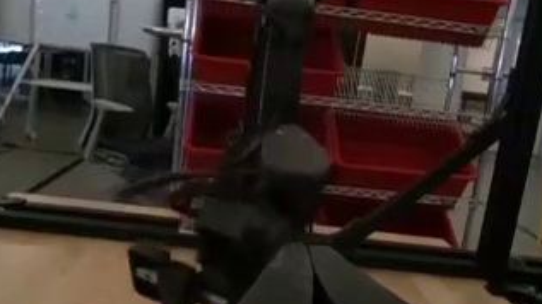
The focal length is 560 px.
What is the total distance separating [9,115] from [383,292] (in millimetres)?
4835

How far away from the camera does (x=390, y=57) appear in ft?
8.89

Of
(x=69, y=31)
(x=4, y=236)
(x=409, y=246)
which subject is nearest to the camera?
(x=4, y=236)

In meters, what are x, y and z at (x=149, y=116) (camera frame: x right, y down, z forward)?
(-0.755, -0.215, 3.454)

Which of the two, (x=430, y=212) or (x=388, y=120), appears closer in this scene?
(x=430, y=212)

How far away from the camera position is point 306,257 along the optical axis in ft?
0.33

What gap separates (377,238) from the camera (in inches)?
35.22

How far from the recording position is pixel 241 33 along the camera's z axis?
2.06m

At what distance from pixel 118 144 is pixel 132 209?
2463 mm

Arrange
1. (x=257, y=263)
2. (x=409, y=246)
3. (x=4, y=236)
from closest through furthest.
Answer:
(x=257, y=263), (x=4, y=236), (x=409, y=246)

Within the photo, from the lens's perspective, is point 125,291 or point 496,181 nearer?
point 125,291

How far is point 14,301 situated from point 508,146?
634 millimetres

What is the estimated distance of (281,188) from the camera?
0.47m

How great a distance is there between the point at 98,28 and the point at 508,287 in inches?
165.28

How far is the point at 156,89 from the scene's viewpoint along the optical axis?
3800 mm

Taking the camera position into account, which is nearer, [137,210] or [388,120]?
[137,210]

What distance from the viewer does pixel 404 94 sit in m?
2.34

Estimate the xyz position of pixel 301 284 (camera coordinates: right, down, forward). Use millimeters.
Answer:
(5, 21, 86)

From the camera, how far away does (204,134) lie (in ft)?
6.93

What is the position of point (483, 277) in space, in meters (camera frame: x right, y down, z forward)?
(0.300, 0.178, 0.780)

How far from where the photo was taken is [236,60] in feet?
6.63

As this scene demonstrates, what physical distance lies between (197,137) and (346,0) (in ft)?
2.42

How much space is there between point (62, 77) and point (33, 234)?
408.3 centimetres
